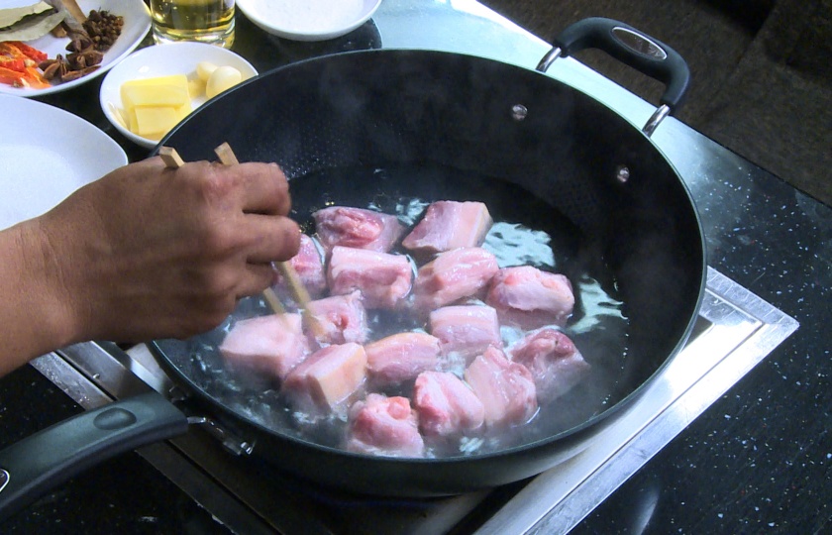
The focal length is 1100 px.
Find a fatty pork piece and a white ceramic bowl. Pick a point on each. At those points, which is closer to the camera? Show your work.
Fatty pork piece: at (357, 228), depth ≈ 67.0 cm
White ceramic bowl: at (162, 66), depth ≈ 76.1 cm
Compare the depths: 67.0 < 76.1
Answer: fatty pork piece
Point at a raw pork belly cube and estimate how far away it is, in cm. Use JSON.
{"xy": [266, 344], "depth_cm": 59.9}
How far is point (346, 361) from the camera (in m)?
0.590
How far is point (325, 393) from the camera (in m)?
0.581
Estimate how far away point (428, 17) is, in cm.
83.7
